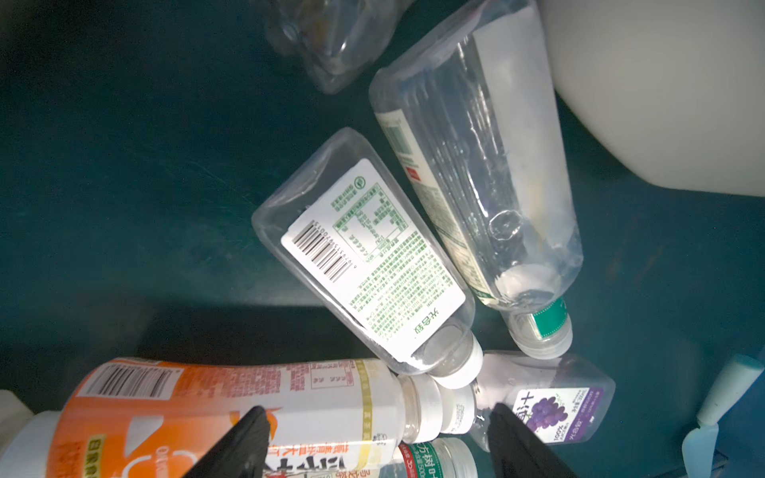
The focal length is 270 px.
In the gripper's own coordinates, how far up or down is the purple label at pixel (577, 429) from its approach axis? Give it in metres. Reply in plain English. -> The up/down offset of the purple label at pixel (577, 429) from the tool axis, in gripper coordinates, is 0.134 m down.
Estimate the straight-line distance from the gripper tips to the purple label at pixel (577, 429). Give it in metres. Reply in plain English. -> Straight-line range from the fingertips to the purple label at pixel (577, 429): 0.231 m.
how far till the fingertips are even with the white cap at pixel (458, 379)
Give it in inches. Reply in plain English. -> The remaining forward travel before the fingers are even with the white cap at pixel (458, 379) is 2.4 in.
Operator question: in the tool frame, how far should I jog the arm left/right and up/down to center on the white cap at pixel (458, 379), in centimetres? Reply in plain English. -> Aligning the claw with the white cap at pixel (458, 379) in gripper coordinates takes 5.4 cm right and 5.5 cm down.
